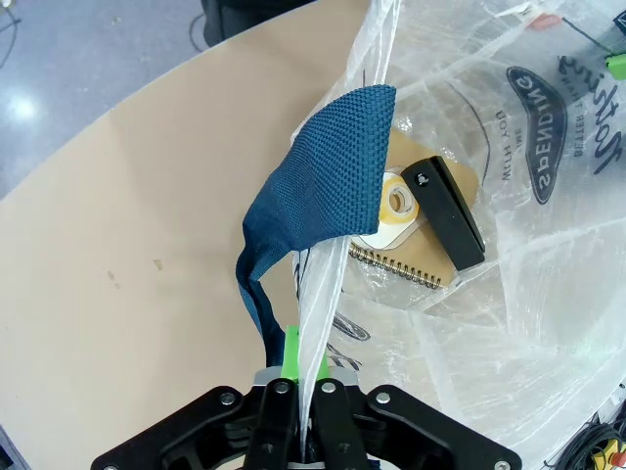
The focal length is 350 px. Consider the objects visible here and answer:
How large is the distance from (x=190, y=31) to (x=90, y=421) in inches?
56.76

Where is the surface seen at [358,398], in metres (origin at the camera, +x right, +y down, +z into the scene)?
(0.012, 0.045, 0.103)

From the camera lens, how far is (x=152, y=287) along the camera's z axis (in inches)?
14.06

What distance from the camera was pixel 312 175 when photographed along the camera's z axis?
10.5cm

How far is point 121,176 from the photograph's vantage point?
0.355 meters

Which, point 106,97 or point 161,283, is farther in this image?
point 106,97

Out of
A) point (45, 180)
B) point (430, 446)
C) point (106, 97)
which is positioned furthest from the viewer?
point (106, 97)

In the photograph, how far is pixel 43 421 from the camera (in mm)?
335

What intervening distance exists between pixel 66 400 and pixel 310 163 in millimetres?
455

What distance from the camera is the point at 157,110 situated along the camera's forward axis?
0.360 m

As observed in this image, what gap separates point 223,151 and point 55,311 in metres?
0.286

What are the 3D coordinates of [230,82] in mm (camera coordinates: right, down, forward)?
(-104, -197, 366)

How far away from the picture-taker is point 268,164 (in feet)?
1.210

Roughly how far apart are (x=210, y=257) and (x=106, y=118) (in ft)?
0.724

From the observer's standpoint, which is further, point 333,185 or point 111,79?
point 111,79

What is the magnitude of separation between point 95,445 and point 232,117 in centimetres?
44.2

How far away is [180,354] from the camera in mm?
358

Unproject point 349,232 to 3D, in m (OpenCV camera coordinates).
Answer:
(0.008, -0.006, 0.102)

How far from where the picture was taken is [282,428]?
0.083 metres

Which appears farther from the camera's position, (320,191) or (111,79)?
(111,79)

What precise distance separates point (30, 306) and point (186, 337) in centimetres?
22.5

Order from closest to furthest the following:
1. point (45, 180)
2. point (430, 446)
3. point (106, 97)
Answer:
point (430, 446) → point (45, 180) → point (106, 97)

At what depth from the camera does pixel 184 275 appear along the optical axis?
0.361m
